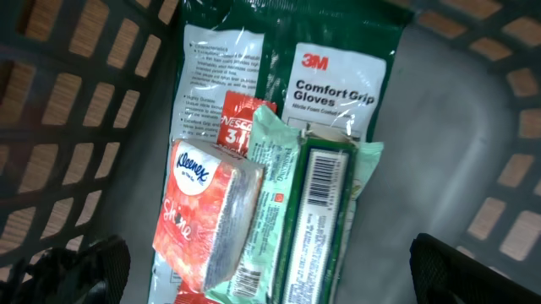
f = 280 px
> In this wrist-cam shot, is the green packet near x=314, y=223 on the left or the right side of the fingers?
Right
> How far away from the fingertips is the barcode near x=247, y=282?
8.7 centimetres
